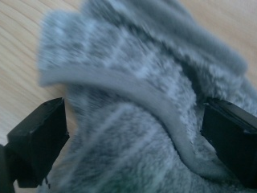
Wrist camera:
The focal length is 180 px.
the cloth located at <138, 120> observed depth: 9.6 cm.
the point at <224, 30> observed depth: 13.2 cm.
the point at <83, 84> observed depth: 9.7 cm.
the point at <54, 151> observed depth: 7.8 cm.
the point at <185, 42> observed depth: 10.1 cm.
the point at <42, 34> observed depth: 10.4 cm.
